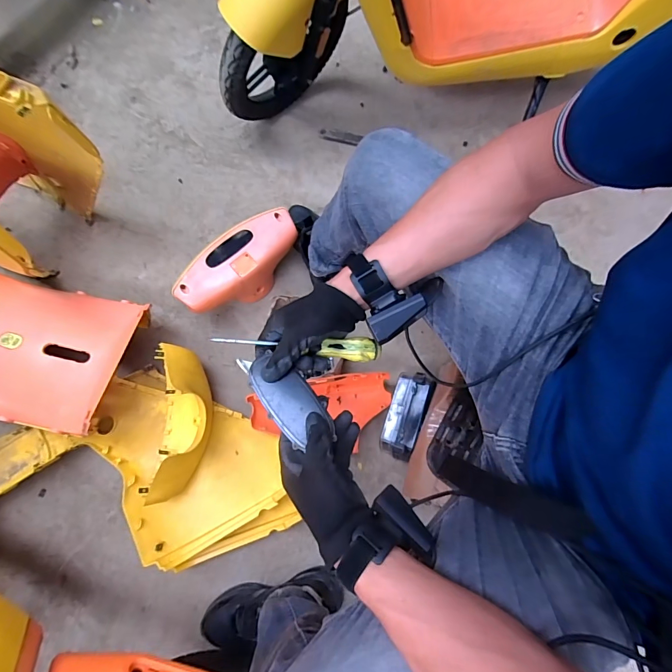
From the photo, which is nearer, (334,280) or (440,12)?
(334,280)

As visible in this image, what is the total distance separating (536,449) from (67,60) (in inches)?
70.27

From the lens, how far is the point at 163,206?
1031 millimetres

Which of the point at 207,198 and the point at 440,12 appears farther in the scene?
the point at 207,198

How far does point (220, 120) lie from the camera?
1120 mm

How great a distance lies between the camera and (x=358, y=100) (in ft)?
3.655

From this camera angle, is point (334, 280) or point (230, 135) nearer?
point (334, 280)

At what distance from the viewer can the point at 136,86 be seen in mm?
1194

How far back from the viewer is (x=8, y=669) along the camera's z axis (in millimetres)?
459

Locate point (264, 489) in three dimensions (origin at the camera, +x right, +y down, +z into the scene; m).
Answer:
(-0.148, 0.318, 0.751)

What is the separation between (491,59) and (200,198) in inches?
31.83

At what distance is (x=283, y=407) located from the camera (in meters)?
0.412

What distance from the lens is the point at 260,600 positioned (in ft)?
2.142

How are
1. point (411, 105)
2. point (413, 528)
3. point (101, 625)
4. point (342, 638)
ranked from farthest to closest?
point (411, 105) → point (101, 625) → point (413, 528) → point (342, 638)

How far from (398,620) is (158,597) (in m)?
0.672

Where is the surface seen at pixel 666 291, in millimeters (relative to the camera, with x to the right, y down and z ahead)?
(202, -27, 222)

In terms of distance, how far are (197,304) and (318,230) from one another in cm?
30.4

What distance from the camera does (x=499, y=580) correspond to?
337 millimetres

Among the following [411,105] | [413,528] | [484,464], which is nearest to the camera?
[413,528]

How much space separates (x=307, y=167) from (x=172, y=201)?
0.397m

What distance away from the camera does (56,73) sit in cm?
124.4

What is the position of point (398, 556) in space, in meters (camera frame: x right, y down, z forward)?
(0.056, 0.198, 0.326)

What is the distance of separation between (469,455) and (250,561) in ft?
1.690
